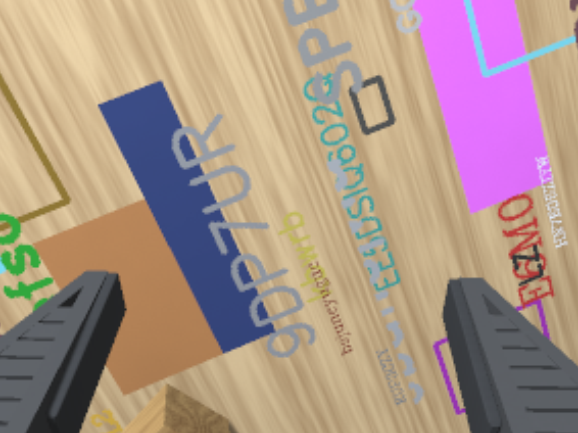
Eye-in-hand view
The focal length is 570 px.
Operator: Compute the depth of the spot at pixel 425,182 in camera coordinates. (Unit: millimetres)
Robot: It's 200 millimetres away.
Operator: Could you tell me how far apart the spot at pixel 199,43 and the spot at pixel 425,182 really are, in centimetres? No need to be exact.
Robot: They're about 9 centimetres apart.
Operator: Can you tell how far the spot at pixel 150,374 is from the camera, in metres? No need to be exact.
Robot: 0.21 metres or so.
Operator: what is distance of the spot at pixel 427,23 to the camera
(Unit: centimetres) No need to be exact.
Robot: Around 18 centimetres.
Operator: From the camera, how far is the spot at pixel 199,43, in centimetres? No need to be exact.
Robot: 17 centimetres.
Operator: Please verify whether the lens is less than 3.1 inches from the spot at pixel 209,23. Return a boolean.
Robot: false
